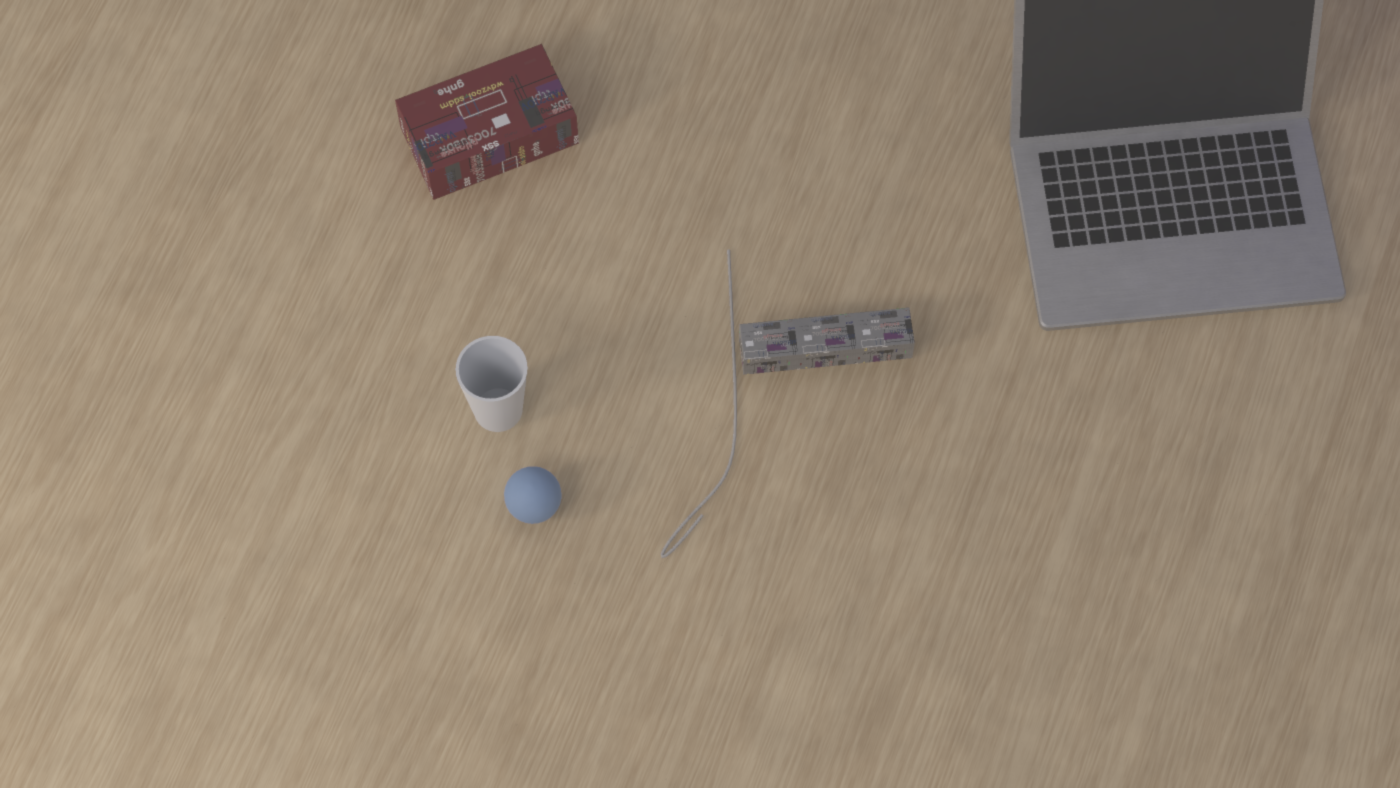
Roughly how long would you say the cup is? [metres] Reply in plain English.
The maximum extent of the cup is roughly 0.10 m.

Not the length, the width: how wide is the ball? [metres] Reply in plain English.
In reality, the ball is 0.05 m wide.

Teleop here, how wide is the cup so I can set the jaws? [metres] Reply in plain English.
The cup is approximately 0.07 m in width.

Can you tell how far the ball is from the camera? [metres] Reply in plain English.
As far as I can tell, the ball is 2.84 m from the camera.

